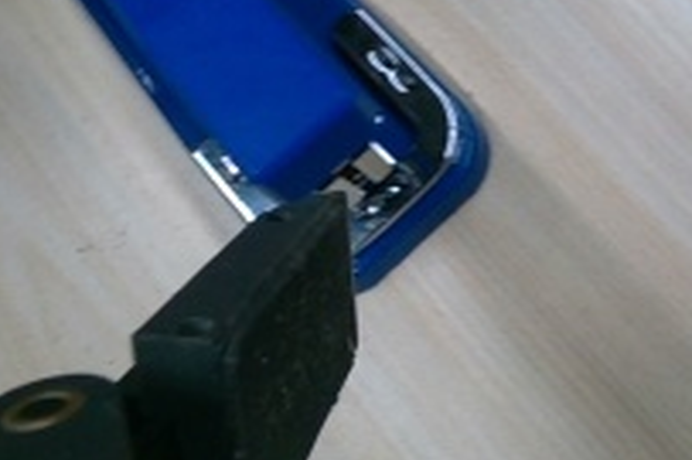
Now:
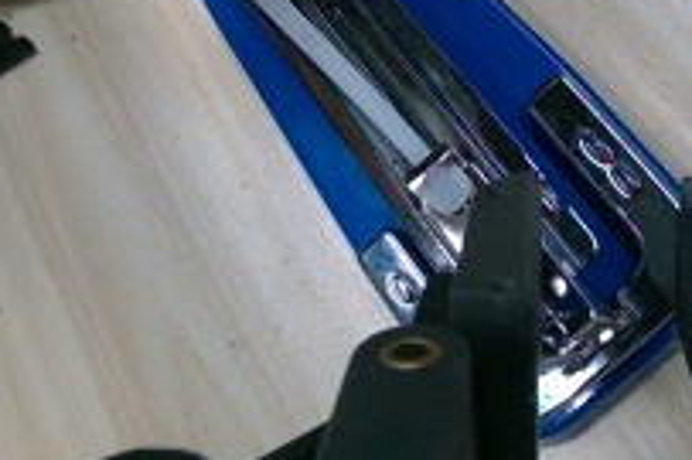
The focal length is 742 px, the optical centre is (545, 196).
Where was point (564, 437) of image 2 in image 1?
[366, 284]
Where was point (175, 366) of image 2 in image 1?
[29, 274]
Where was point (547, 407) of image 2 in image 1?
[346, 252]
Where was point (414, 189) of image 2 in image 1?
moved
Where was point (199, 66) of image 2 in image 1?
[36, 22]
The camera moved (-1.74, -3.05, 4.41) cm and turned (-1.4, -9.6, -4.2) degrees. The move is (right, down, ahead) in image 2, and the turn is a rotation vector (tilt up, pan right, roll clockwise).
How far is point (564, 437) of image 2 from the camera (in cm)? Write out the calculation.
Match in image 1: (366, 284)
Lens distortion: small
With the camera's turn undone = (366, 284) rotated by (1.4, 9.6, 4.2) degrees = (489, 255)
Parallax in y = 255 − 437 = -182 px
Pixels from centre = 255 − 196 = 59 px
Depth = (focal length × move down − pixels from centre × move ahead) ÷ parallax = (742 × (-3.05) − 59 × 4.41) ÷ (-182) = (-2263.1 − 260.19) ÷ (-182) = -2523.29 ÷ (-182) = 13.9 cm
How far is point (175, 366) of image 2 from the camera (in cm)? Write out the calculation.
Match in image 1: (29, 274)
Lens distortion: small
With the camera's turn undone = (29, 274) rotated by (1.4, 9.6, 4.2) degrees = (193, 219)
Parallax in y = 219 − 366 = -147 px
Pixels from centre = 219 − 196 = 23 px
Depth = (focal length × move down − pixels from centre × move ahead) ÷ parallax = (742 × (-3.05) − 23 × 4.41) ÷ (-147) = (-2263.1 − 101.43) ÷ (-147) = -2364.53 ÷ (-147) = 16.1 cm
